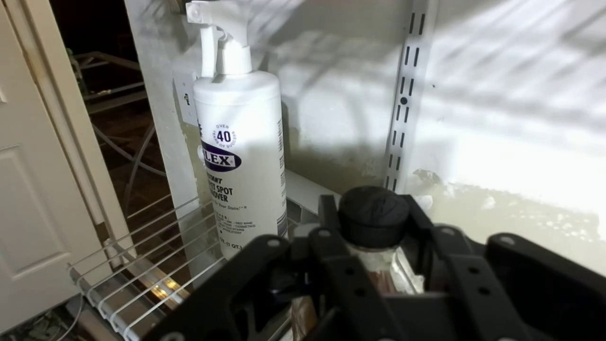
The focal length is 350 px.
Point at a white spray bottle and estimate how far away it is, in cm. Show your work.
Location: (244, 166)
Endpoints: (199, 130), (282, 123)
Apparent size = sqrt((282 - 199)**2 + (130 - 123)**2) = 83 px
True size ~ 7.5 cm
Distance from the camera = focal length * true size / apparent size = 350 * 7.5 / 83 = 31.6 cm
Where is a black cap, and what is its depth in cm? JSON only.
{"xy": [374, 222], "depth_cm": 14.8}
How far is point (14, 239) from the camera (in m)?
1.394
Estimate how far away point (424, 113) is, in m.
0.387
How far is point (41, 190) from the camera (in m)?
1.378
